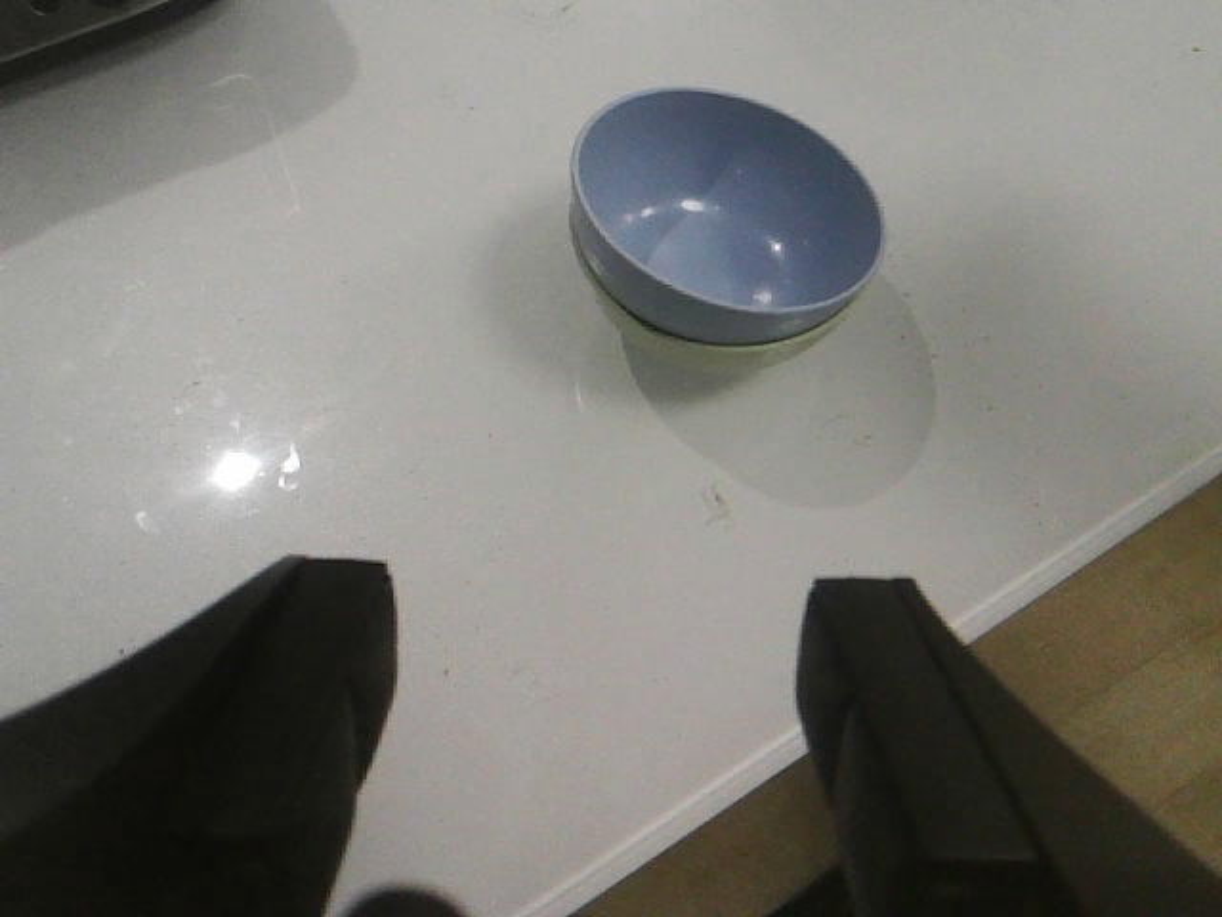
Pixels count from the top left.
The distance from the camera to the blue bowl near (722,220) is 44.7 cm.
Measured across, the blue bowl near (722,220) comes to 13.2 cm.
